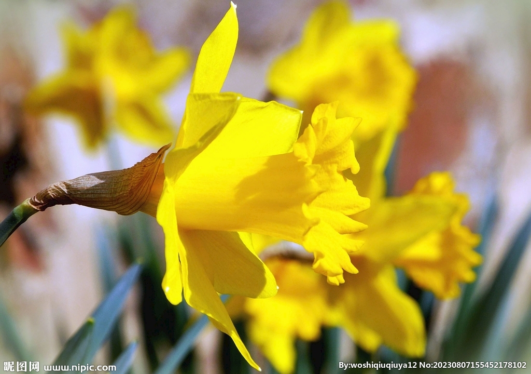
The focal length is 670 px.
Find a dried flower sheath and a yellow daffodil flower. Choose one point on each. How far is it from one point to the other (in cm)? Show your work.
Dried flower sheath: pixel (107, 188), depth: about 16.6 cm
Yellow daffodil flower: pixel (235, 189), depth: about 17.5 cm
Gap in the image plane: about 3.2 cm
Depth gap = 17.5 - 16.6 = 0.9 cm
Straight-line distance = sqrt(gap in the image plane^2 + depth gap^2) = sqrt(3.2^2 + 0.9^2) = 3.3 cm
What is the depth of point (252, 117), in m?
0.179
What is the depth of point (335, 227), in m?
0.175
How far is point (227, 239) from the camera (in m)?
0.189
